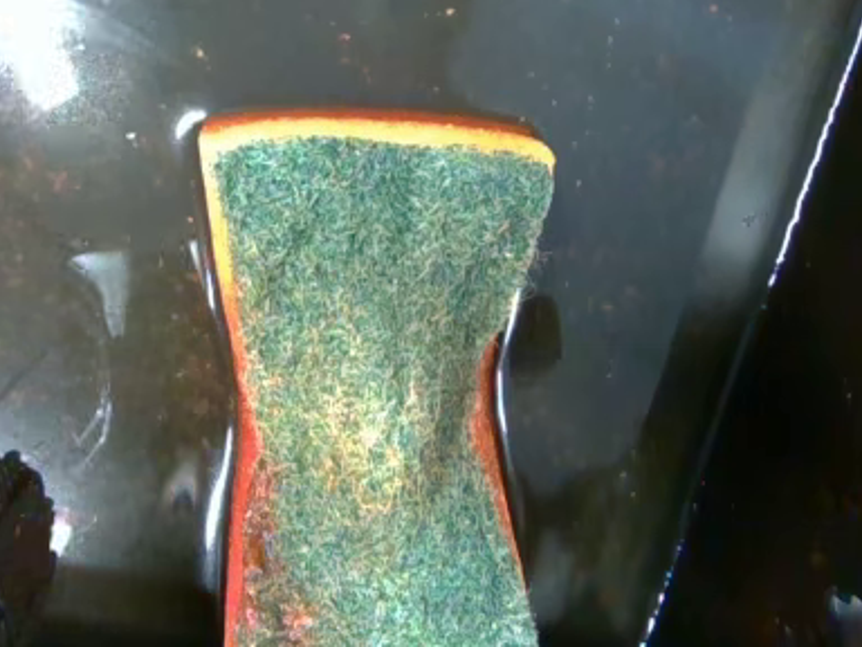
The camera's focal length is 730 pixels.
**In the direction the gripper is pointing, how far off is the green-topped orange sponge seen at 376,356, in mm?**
27

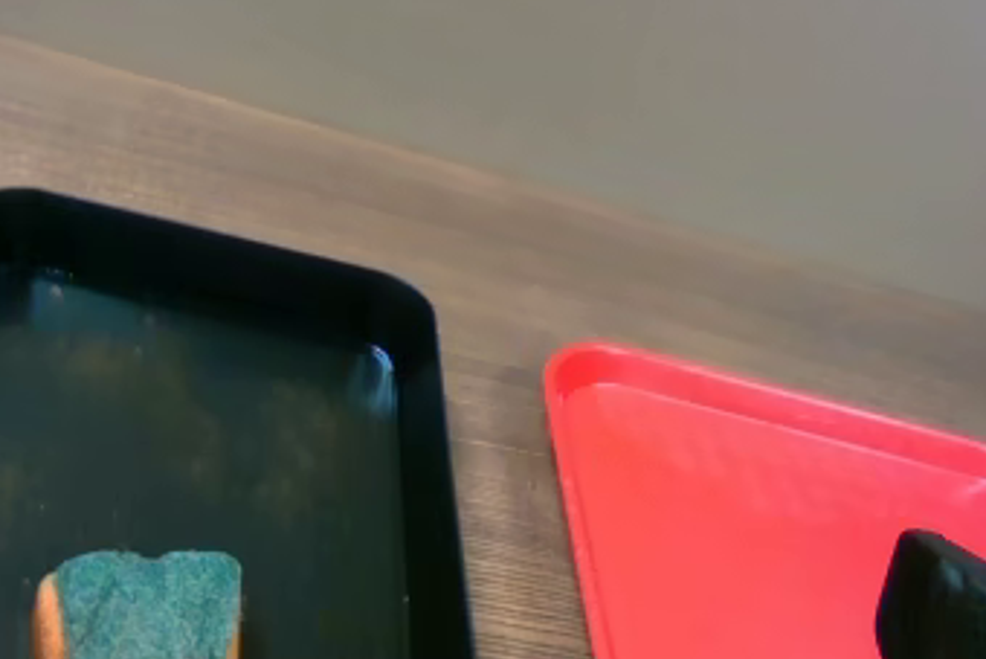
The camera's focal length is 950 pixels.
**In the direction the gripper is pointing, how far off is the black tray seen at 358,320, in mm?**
272

